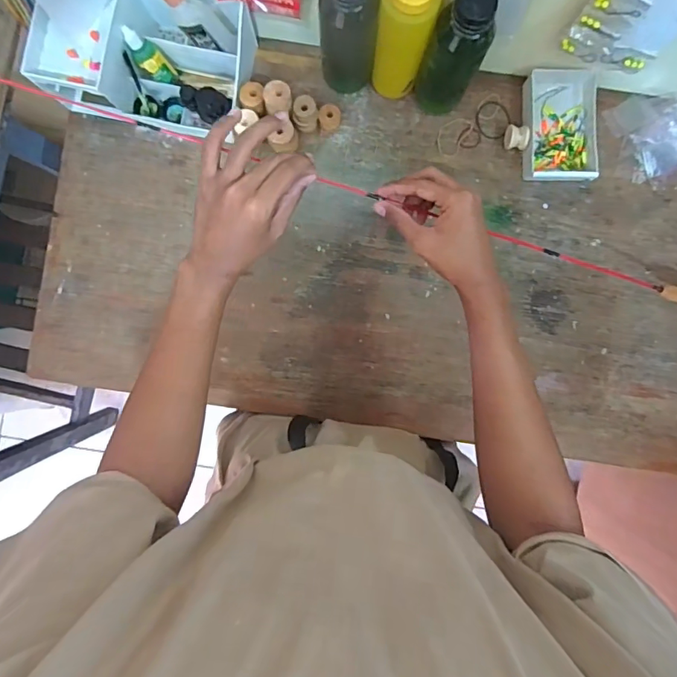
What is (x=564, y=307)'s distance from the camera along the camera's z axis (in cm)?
63.3

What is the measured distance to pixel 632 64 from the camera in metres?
0.52

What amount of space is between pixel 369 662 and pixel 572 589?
14.8cm

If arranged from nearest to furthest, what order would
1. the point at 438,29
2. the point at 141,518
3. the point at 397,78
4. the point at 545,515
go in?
1. the point at 141,518
2. the point at 545,515
3. the point at 438,29
4. the point at 397,78

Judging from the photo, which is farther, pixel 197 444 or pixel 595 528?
pixel 595 528

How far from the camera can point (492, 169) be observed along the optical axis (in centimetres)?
62.5

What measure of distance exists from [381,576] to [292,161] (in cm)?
31.8

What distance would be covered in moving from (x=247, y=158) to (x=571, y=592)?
0.38 metres

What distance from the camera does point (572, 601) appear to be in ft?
0.98

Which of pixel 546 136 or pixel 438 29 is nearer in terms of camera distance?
pixel 438 29

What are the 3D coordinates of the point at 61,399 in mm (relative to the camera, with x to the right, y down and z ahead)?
(-582, 123, 1027)

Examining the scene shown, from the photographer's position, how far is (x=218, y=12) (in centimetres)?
53.6

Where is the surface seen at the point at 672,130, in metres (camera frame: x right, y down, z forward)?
(0.436, -0.274, 0.607)

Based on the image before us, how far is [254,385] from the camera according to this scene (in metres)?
0.65

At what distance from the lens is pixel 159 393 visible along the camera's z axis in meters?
0.41

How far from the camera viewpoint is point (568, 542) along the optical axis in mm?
361

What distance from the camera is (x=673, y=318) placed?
0.63 m

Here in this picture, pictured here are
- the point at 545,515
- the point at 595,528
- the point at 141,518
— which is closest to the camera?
the point at 141,518

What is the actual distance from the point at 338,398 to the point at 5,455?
0.58 metres

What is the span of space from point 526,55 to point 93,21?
0.51 meters

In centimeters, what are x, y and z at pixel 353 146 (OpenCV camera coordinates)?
(2.0, -25.9, 62.3)

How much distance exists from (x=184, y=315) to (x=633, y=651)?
1.228ft

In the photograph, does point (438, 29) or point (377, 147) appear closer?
point (438, 29)
